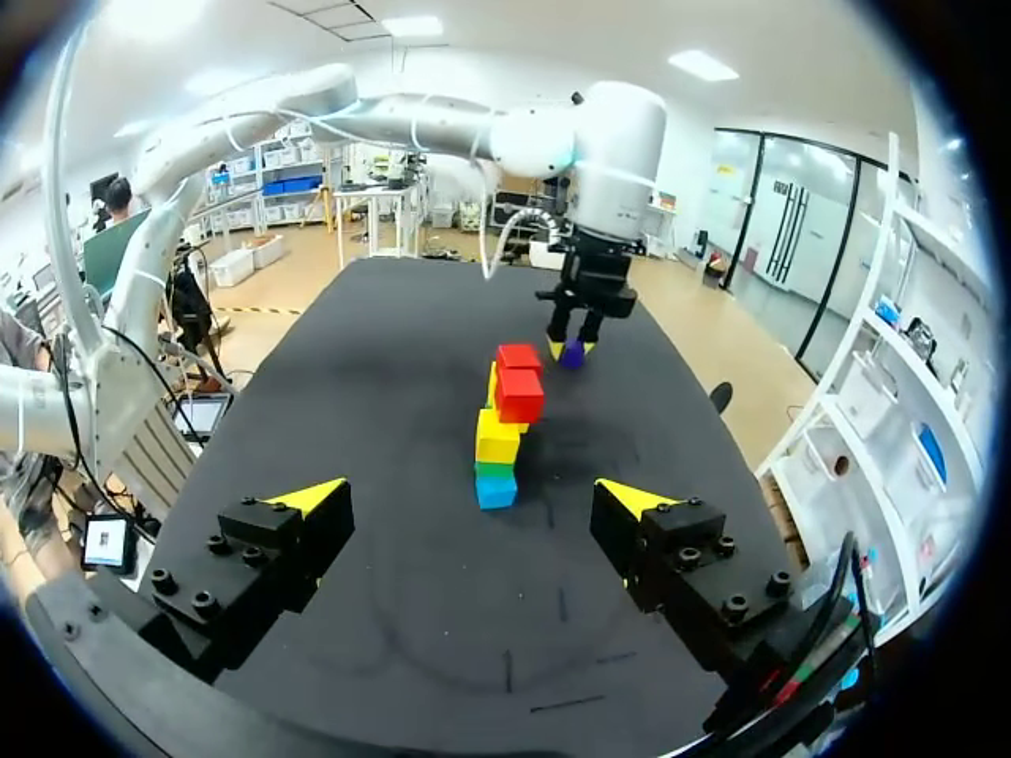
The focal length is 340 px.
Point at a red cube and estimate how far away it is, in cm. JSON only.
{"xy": [517, 390], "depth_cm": 23.9}
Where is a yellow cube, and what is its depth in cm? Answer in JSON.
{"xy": [496, 446], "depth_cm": 24.7}
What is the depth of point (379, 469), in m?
0.304
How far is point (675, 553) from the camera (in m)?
0.060
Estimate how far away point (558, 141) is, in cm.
30.0
